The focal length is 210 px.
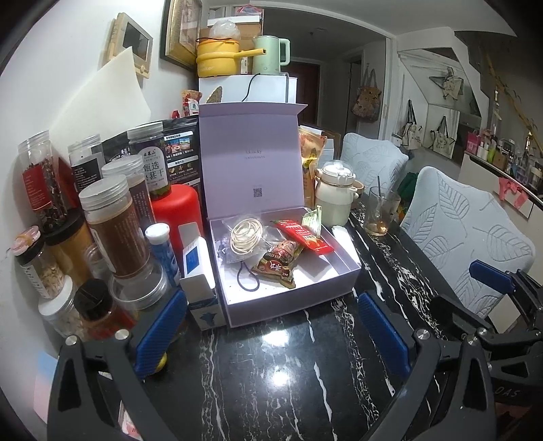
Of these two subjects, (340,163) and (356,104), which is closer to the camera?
(340,163)

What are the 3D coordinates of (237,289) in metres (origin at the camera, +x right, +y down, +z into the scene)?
(-0.057, 0.103, 0.345)

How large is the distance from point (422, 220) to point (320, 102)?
3.637m

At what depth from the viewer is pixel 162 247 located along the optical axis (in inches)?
9.51

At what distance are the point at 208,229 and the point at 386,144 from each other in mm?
775

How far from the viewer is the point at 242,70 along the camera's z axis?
0.954 meters

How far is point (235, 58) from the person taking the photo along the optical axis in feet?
2.506

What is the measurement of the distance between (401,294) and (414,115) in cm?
222.1

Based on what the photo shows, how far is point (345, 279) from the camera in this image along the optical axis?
1.039 feet

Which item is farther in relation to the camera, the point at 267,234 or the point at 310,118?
the point at 310,118

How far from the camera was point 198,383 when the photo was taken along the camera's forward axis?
205 millimetres

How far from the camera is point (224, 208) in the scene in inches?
16.84

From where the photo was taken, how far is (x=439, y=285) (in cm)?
34.4

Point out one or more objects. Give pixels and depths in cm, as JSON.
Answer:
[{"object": "black marble table", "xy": [271, 366], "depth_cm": 23.7}]

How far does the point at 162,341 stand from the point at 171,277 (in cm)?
21.1

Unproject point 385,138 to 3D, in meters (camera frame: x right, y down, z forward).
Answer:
(1.140, -0.903, 1.690)

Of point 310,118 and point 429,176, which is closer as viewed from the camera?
point 429,176

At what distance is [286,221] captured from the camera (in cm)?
43.4
